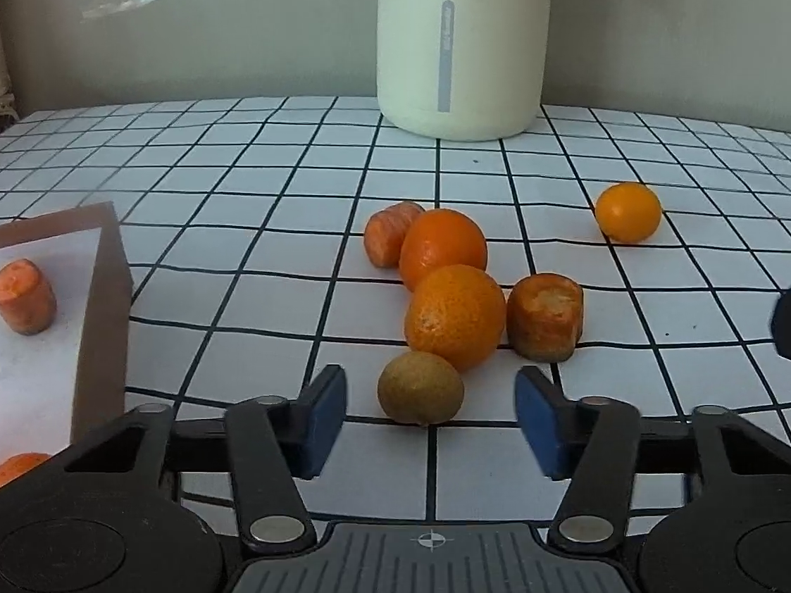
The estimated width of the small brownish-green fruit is 2.8 centimeters.
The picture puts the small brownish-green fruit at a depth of 16.3 centimeters.
